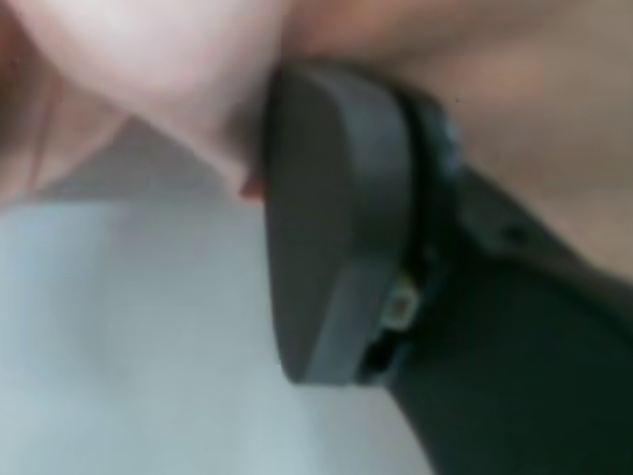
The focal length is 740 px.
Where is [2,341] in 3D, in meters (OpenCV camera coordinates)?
(-0.051, 0.018, 0.115)

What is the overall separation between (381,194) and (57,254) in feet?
0.195

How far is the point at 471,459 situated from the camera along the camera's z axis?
9.0 centimetres

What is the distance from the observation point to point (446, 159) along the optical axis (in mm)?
87

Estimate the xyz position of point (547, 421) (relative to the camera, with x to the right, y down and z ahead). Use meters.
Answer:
(0.021, 0.017, 0.080)

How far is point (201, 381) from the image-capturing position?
122 mm

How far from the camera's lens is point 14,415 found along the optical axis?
4.58 inches

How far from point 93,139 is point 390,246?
4.9cm

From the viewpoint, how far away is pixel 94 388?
119 mm

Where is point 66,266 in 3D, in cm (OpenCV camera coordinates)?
(-4.1, 0.5, 11.7)

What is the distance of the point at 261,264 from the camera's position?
0.408ft

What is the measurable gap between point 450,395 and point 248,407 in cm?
4.3

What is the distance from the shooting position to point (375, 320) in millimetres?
90

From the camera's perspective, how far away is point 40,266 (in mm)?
117

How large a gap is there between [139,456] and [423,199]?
65 mm

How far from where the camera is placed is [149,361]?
0.121 m
